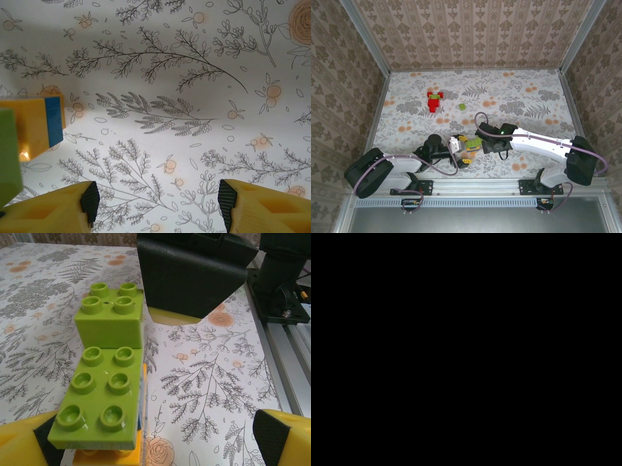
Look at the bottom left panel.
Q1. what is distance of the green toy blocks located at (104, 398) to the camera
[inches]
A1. 3.0 inches

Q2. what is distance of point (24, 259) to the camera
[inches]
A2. 20.4 inches

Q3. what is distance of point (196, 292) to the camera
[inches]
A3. 4.1 inches

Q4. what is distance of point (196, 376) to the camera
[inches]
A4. 8.6 inches

